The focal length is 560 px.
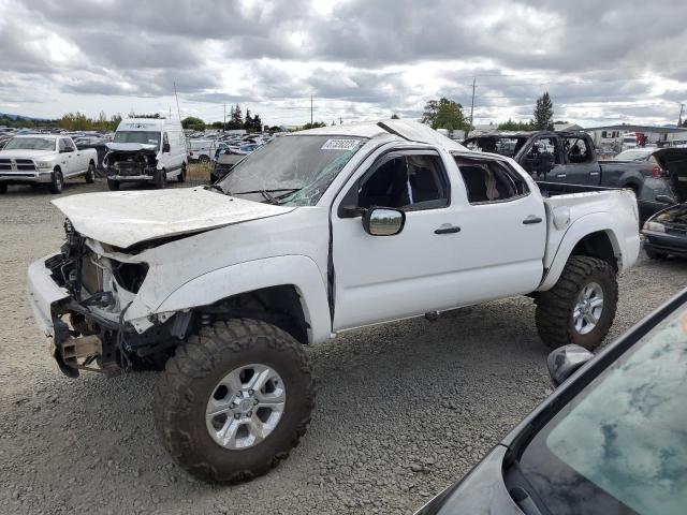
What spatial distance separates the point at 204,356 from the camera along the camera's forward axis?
2912 mm

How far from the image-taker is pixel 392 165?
416 cm

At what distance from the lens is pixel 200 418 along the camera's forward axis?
2.90 metres

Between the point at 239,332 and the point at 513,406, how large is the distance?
2.12 meters

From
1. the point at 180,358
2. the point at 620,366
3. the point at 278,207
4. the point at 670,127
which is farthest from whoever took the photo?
the point at 670,127

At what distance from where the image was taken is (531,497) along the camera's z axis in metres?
1.49

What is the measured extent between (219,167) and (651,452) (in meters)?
13.5

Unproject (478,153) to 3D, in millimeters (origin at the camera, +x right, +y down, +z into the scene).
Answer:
(1070, -823, 4453)

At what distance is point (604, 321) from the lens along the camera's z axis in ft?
16.4

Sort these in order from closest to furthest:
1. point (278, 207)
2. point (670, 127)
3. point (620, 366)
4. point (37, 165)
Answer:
point (620, 366), point (278, 207), point (37, 165), point (670, 127)

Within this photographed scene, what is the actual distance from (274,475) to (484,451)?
129 cm

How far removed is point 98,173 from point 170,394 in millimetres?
19520

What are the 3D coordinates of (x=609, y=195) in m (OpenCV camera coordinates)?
(2.42, -0.56, 5.12)

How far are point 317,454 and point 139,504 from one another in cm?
104

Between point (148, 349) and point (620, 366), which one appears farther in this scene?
point (148, 349)

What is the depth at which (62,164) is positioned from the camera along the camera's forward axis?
16.5 meters

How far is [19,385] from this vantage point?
416cm

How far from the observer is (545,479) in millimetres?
1546

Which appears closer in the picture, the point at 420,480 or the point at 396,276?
the point at 420,480

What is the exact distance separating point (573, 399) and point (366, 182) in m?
2.45

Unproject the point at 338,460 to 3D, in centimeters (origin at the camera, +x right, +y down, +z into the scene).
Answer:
(-3, 122, 335)

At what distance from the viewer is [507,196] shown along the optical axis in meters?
4.61

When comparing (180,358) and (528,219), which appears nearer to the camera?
(180,358)
